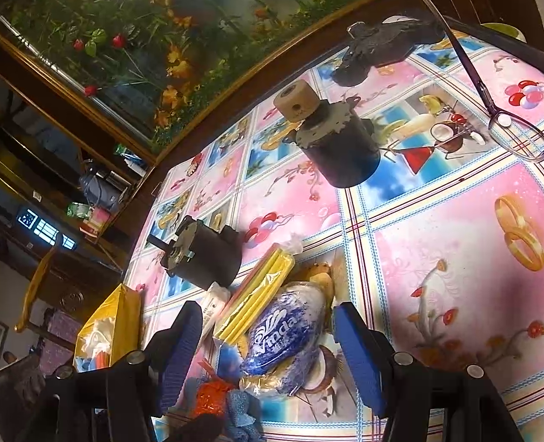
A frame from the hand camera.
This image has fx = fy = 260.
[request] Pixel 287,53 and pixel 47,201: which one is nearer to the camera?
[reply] Pixel 287,53.
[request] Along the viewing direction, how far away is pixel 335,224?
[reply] 21.3 centimeters.
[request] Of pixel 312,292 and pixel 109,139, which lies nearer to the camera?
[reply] Pixel 312,292.
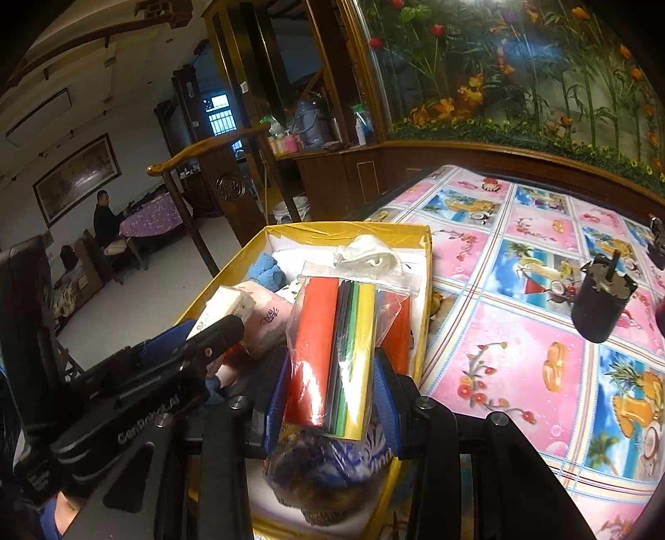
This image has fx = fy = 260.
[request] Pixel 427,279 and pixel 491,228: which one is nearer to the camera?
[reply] Pixel 427,279.
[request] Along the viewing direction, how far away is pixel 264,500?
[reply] 12.6 centimeters.
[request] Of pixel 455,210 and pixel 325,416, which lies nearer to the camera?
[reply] Pixel 325,416.
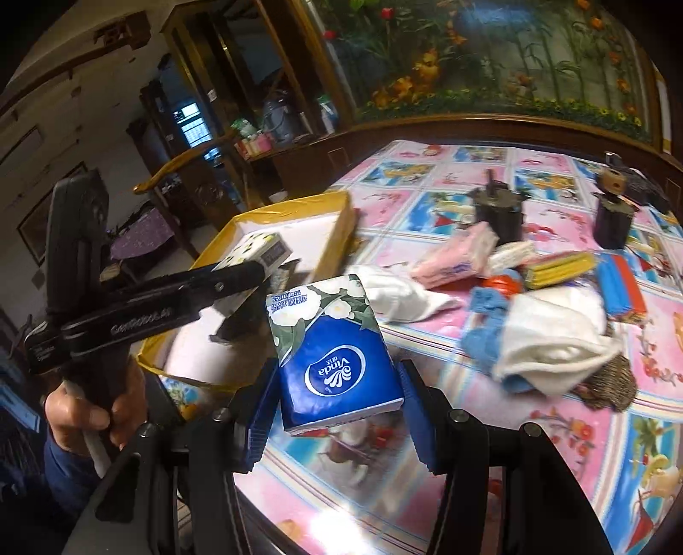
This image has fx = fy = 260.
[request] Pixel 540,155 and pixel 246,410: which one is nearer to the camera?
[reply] Pixel 246,410.
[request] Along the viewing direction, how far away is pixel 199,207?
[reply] 84.5 centimeters.
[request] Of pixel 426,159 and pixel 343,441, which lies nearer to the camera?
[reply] Pixel 343,441.
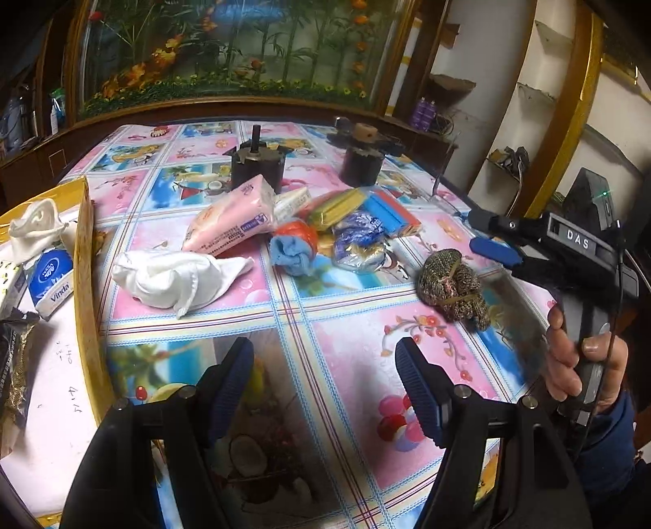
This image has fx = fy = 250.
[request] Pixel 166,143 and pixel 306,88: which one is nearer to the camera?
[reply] Pixel 166,143.
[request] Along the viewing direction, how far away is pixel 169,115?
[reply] 87.4 centimeters.
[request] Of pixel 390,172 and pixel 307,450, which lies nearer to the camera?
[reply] Pixel 307,450.
